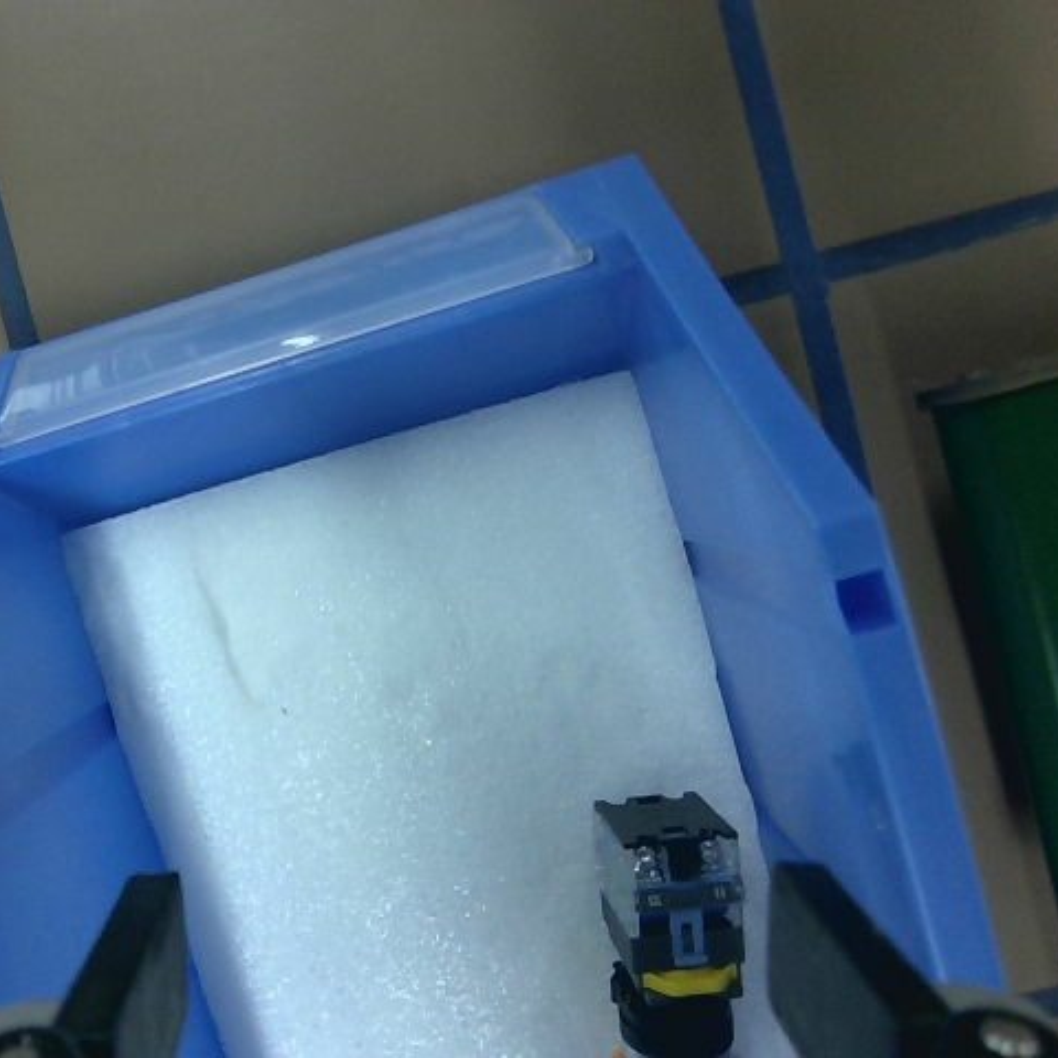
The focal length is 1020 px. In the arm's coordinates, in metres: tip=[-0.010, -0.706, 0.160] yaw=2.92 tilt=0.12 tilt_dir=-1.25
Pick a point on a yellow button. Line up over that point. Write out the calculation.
Yellow button: pixel (671, 922)
Where the gripper would land: (466, 726)
Error right in the image ~ 0.051 m
Error up in the image ~ -0.043 m
Image right, in the arm's axes = (cos(yaw), sin(yaw)) = (cos(2.92), sin(2.92)) = (-0.976, 0.220)
Image up, in the arm's axes = (-sin(yaw), cos(yaw)) = (-0.220, -0.976)
Move = error right * image right + error up * image up = 0.051 * (-0.976, 0.220) + (-0.043) * (-0.220, -0.976) = (-0.040, 0.053) m
Target = tip + move = (-0.010, -0.706) + (-0.040, 0.053) = (-0.050, -0.653) m
Length of the move = sqrt((-0.040)**2 + 0.053**2) = 0.066 m
Lined up before the move (within 0.02 m)? 0.066 >= 0.02, so no
